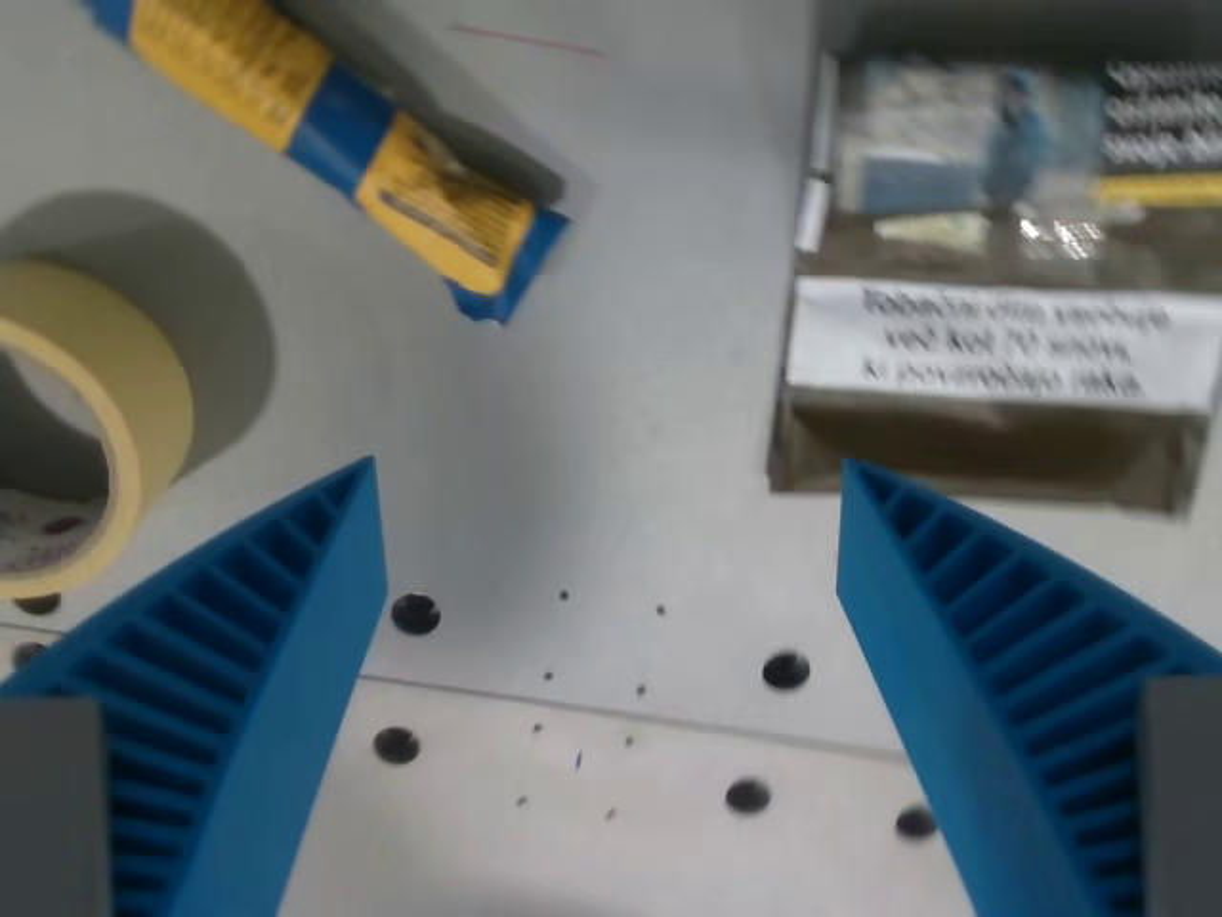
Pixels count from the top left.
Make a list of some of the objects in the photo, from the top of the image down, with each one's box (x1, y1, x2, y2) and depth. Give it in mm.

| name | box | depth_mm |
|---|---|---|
| yellow blue snack bar | [86, 0, 567, 323] | 313 |
| brown tobacco pouch | [769, 210, 1222, 514] | 393 |
| beige masking tape roll | [0, 262, 195, 598] | 341 |

